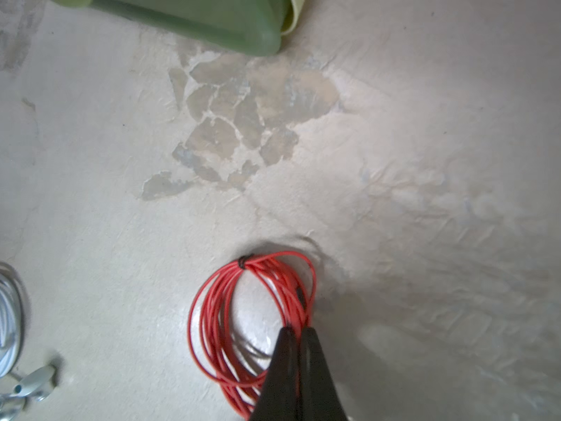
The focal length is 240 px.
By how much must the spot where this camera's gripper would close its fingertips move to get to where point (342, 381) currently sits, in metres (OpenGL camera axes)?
(0.019, -0.018, -0.004)

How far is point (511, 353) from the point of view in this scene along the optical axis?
0.262 feet

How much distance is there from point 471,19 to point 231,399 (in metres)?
0.186

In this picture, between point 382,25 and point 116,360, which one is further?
point 116,360

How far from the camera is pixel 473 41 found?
89 millimetres

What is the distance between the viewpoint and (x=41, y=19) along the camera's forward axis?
188 millimetres

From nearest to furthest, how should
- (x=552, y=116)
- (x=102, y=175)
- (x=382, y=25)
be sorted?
(x=552, y=116) → (x=382, y=25) → (x=102, y=175)

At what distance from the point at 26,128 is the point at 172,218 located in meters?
0.147

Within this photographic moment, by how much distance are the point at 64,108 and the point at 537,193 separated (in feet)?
0.871

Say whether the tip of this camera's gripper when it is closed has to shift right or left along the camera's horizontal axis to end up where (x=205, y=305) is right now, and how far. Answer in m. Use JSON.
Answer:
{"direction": "left", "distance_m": 0.043}

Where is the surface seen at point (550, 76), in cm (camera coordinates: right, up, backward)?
(10.1, 4.6, -8.0)

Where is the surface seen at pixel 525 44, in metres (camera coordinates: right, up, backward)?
(0.094, 0.060, -0.083)

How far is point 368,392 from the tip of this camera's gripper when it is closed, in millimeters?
35

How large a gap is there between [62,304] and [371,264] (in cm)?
19.0

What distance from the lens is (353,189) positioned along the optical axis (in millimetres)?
102

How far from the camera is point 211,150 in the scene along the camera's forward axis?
0.129m

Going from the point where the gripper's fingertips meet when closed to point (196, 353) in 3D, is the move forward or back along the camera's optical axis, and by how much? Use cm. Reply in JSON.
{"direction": "forward", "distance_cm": 2.9}

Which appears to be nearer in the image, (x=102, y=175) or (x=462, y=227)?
(x=462, y=227)

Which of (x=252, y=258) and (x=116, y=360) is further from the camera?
(x=116, y=360)

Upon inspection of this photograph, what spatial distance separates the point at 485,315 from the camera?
0.273ft

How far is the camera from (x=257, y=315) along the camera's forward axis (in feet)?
0.374

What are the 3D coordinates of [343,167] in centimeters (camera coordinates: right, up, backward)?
(2.9, 1.8, -10.4)

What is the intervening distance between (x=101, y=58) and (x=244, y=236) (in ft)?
0.496

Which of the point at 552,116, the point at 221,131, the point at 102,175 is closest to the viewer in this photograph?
the point at 552,116

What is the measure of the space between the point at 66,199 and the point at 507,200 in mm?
240

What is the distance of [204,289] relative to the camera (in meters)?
0.125

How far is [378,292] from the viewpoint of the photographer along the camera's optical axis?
0.097 metres
